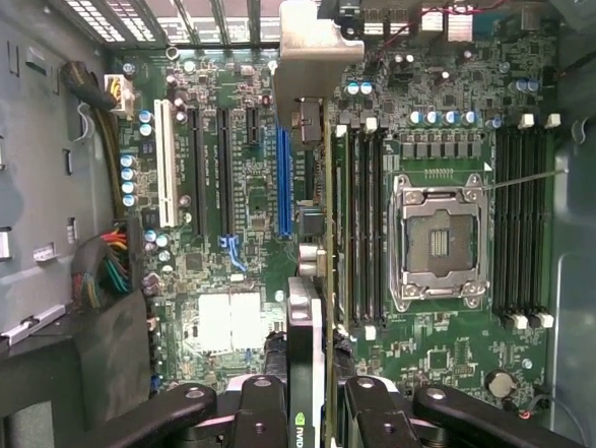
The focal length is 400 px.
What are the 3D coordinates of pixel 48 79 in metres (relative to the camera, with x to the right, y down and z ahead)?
(-0.129, -0.075, 0.203)

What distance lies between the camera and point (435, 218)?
29.9 centimetres

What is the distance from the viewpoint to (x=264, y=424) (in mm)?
85

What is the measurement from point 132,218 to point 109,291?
0.178ft

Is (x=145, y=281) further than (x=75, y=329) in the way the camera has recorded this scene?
Yes

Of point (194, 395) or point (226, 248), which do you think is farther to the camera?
point (226, 248)

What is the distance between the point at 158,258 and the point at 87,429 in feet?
0.421

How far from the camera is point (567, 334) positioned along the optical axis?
30.2cm

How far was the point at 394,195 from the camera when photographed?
29.6cm

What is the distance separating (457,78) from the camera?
29.6cm

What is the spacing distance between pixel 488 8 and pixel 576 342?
0.245 meters

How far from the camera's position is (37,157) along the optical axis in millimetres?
190

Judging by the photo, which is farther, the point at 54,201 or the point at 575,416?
the point at 575,416

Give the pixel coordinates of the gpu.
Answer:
(307, 317)

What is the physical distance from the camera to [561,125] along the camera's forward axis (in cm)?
29.9

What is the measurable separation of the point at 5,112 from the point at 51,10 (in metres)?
0.074

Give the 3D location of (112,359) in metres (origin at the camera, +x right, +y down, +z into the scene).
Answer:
(-0.098, 0.071, 0.206)

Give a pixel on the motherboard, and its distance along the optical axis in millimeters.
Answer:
(217, 275), 291 millimeters

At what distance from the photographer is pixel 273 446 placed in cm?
7.6
